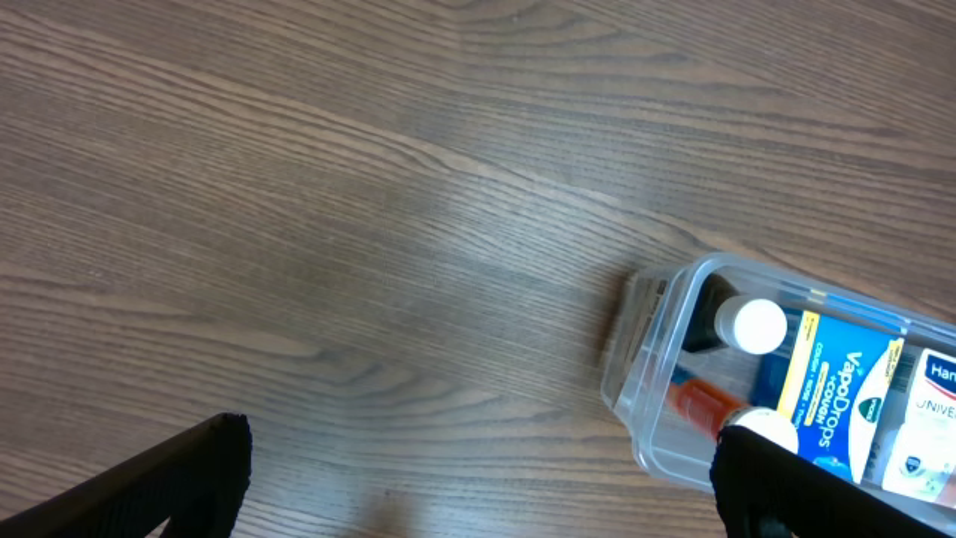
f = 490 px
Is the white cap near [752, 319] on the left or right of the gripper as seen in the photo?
Right

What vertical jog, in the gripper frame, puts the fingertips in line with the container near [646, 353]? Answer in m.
Down: 0.096 meters

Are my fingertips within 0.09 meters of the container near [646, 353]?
No

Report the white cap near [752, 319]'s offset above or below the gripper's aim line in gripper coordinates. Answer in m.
Down: 0.062 meters

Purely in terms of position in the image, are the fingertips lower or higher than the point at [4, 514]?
Higher

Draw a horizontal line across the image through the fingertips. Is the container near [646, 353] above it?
Yes

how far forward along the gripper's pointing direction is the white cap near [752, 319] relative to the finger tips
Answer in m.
0.145 meters

